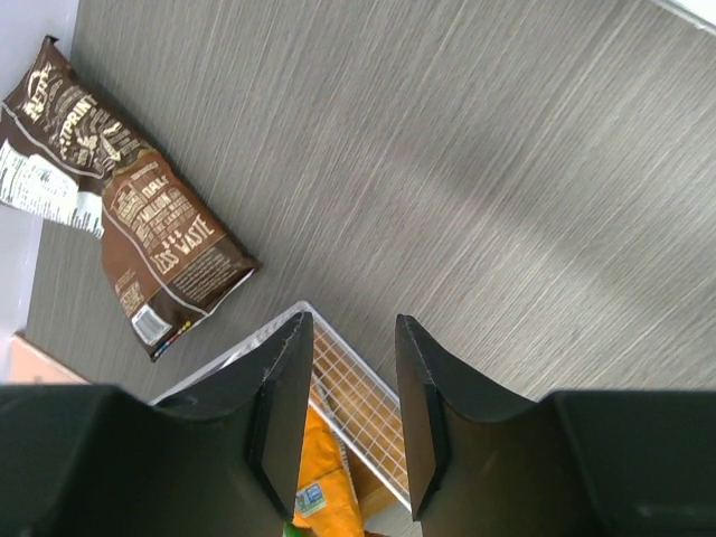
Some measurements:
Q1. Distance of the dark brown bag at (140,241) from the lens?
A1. Approx. 15.7 in.

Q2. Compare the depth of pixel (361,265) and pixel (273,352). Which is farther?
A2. Pixel (361,265).

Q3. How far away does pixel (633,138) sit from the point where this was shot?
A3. Approx. 10.6 in.

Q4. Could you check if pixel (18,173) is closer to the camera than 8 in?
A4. No.

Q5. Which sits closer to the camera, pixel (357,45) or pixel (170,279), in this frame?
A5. Pixel (357,45).

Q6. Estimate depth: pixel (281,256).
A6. Approx. 15.5 in.

